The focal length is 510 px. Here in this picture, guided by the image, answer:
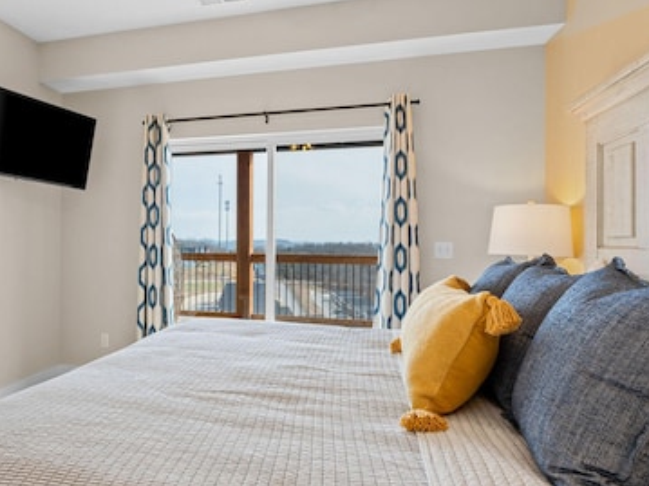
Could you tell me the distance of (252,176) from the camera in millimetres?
3913

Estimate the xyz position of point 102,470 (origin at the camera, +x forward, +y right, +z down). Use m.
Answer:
(0.91, -0.42, 0.43)

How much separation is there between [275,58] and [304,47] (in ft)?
0.74

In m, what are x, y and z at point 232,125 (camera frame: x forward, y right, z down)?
(3.77, -0.71, -0.88)

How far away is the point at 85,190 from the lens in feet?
12.7

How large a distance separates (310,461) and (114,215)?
3.35 meters

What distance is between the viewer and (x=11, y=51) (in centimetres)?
326

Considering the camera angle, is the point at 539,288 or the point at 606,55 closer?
the point at 539,288

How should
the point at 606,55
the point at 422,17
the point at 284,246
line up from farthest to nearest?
the point at 284,246, the point at 422,17, the point at 606,55

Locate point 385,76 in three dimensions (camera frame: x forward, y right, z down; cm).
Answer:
(364, 38, -114)

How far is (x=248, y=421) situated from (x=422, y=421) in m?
0.40

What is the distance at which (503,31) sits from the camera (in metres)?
3.23

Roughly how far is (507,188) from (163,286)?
2.45 metres

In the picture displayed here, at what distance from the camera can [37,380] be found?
3.61 m

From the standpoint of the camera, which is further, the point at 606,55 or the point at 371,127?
the point at 371,127

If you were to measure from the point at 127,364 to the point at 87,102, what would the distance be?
9.79ft

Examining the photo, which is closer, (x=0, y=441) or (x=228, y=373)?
(x=0, y=441)

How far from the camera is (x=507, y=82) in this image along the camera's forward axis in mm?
3554

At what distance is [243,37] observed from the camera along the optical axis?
3366 mm

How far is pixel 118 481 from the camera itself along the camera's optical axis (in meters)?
0.88

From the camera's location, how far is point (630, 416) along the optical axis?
39.5 inches

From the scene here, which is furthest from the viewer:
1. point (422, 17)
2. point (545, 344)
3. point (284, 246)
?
point (284, 246)

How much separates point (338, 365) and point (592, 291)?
0.84 m
